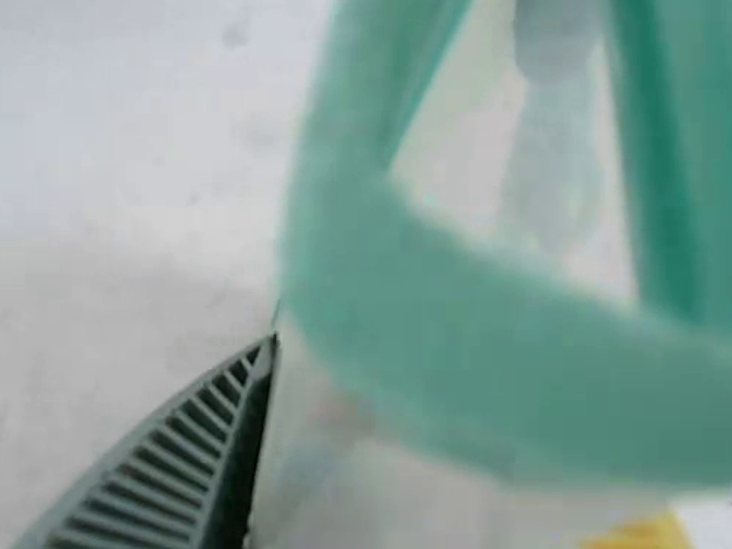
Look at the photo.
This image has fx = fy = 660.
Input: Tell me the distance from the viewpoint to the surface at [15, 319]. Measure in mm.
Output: Around 253 mm
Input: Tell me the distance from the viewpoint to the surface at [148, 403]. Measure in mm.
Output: Around 239 mm
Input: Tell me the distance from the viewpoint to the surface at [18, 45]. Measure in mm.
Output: Around 330 mm
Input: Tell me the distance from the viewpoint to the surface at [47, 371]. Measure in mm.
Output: Around 243 mm
